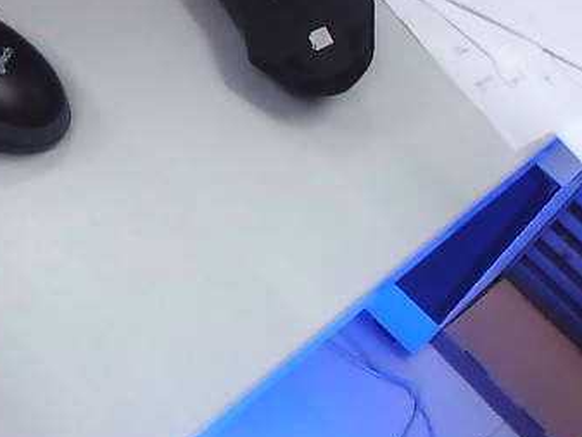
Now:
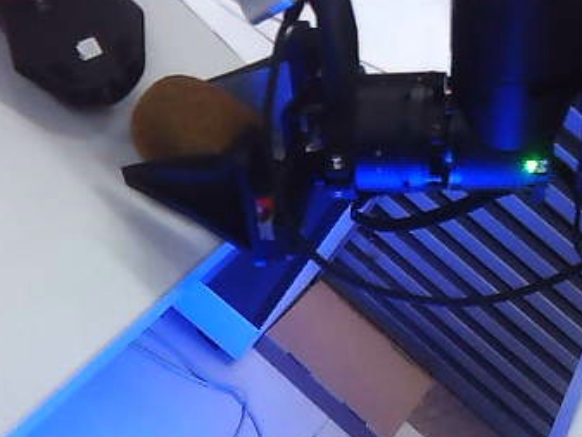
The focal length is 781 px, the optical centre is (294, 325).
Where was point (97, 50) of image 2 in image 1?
[328, 40]
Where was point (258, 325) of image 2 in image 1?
[437, 320]
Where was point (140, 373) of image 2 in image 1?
[316, 360]
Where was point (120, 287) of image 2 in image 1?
[334, 276]
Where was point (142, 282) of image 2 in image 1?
[356, 274]
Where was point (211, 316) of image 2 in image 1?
[390, 309]
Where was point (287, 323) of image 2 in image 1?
[467, 321]
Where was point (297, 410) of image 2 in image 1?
[471, 410]
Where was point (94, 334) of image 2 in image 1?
[308, 321]
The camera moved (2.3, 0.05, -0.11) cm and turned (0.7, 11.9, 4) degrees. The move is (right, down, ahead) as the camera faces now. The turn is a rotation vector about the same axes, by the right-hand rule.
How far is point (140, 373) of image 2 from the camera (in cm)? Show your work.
In image 1: (316, 360)
Lens distortion: small
With the camera's turn undone = (316, 360) rotated by (-0.7, -11.9, -4) degrees = (155, 374)
Parallax in x = 155 - 140 = 15 px
Pixels from centre = 155 - 294 = -139 px
Depth = (focal length * move right - pixels from centre * move ahead) / parallax = (781 * 2.3 - (-139) * (-0.11)) / 15 = (1796.3 - 15.29) / 15 = 1781.01 / 15 = 118.7 cm
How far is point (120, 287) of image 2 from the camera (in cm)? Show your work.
In image 1: (334, 276)
Lens distortion: small
With the camera's turn undone = (334, 276) rotated by (-0.7, -11.9, -4) degrees = (168, 288)
Parallax in x = 168 - 120 = 48 px
Pixels from centre = 168 - 294 = -126 px
Depth = (focal length * move right - pixels from centre * move ahead) / parallax = (781 * 2.3 - (-126) * (-0.11)) / 48 = (1796.3 - 13.86) / 48 = 1782.44 / 48 = 37.1 cm
